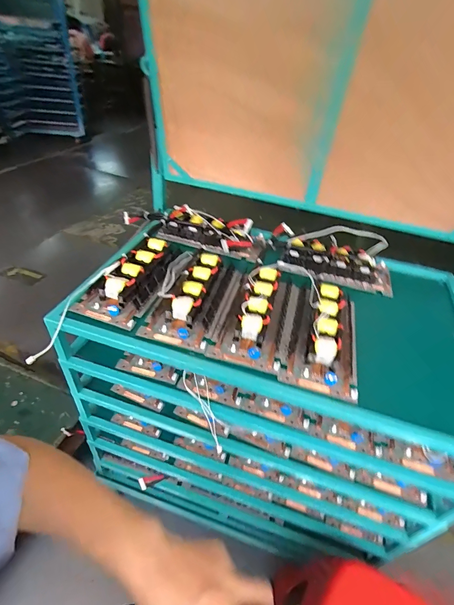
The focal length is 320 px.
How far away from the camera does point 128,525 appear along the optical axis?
0.903 ft

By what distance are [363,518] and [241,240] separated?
2.390 ft

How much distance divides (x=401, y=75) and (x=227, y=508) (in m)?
1.200

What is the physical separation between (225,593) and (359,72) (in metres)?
0.910

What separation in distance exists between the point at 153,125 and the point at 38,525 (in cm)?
84.6

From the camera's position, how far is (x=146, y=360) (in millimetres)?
718

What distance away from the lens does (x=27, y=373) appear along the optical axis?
45.97 inches

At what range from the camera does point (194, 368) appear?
582mm

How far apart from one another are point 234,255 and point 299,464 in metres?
0.521

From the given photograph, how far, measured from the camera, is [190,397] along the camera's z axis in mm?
664

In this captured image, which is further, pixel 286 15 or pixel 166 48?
pixel 286 15

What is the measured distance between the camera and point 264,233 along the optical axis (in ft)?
3.215

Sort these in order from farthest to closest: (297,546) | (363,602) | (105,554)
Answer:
1. (297,546)
2. (363,602)
3. (105,554)

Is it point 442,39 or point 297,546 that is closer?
point 442,39

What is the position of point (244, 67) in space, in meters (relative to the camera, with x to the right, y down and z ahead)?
(0.051, -0.695, 0.961)

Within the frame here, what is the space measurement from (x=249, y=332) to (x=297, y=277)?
11.32 inches

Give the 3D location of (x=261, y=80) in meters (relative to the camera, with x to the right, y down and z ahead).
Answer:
(0.110, -0.700, 1.024)

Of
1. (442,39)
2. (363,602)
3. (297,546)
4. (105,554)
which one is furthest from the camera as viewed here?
(297,546)

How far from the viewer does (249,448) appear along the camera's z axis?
0.723m

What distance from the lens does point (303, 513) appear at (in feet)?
2.738

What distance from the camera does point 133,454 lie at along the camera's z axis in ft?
3.031

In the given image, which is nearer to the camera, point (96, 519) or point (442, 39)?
point (96, 519)

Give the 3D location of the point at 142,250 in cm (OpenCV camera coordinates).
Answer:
(-19.7, -12.2, 75.6)
